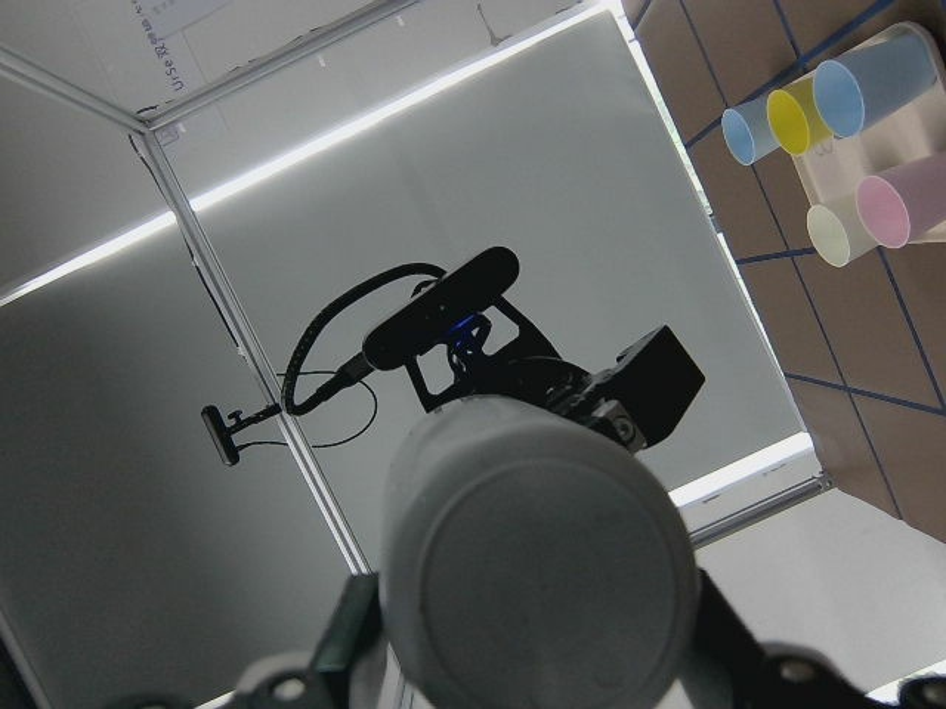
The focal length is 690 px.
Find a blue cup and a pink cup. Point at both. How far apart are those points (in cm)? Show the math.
Blue cup: at (862, 84), depth: about 61.6 cm
Pink cup: at (902, 200), depth: about 63.0 cm
Offset in the image plane: about 11.0 cm
Depth offset = 63.0 - 61.6 = 1.4 cm
Total distance = sqrt(offset in the image plane^2 + depth offset^2) = sqrt(11.0^2 + 1.4^2) = 11.1 cm
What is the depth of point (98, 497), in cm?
221.9
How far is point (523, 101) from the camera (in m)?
2.137
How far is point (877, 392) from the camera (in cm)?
101.7
